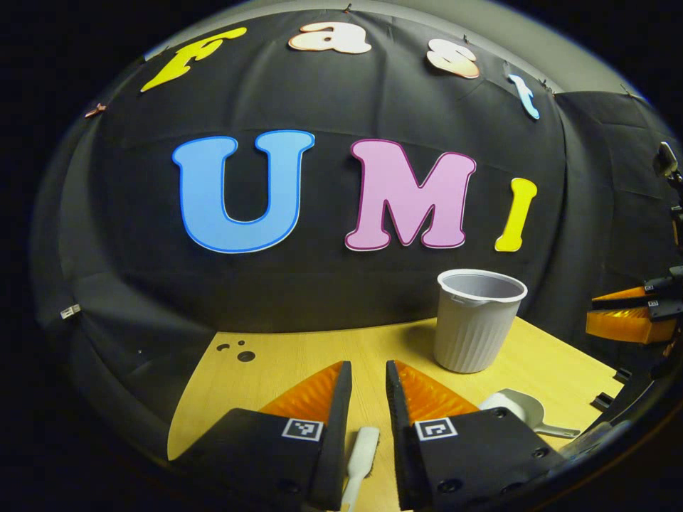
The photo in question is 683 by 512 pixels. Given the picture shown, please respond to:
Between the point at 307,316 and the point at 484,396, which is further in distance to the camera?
the point at 307,316

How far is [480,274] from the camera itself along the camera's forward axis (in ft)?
1.639

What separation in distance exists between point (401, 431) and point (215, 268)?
534 millimetres

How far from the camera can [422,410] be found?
7.9 centimetres

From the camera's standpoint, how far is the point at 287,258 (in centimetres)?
50.6

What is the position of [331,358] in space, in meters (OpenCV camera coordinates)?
(-0.031, 0.288, 0.515)

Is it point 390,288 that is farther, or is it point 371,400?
point 390,288

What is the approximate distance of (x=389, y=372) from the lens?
0.392 ft

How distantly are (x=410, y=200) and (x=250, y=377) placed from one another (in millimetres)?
593

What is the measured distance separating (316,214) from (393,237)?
7.39 inches

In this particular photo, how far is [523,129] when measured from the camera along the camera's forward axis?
44.5 cm

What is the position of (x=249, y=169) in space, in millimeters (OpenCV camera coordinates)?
(-194, -202, 415)

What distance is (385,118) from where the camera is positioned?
0.415 meters

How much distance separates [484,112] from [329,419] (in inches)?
30.07

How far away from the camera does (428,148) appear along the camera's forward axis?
17.73 inches

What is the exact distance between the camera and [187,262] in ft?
1.533

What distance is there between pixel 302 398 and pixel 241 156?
482 millimetres

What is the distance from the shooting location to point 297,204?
45.5cm

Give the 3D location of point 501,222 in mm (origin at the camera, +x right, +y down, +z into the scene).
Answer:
(466, -115, 544)

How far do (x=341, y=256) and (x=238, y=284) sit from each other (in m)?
0.262

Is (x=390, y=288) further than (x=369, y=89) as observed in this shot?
Yes
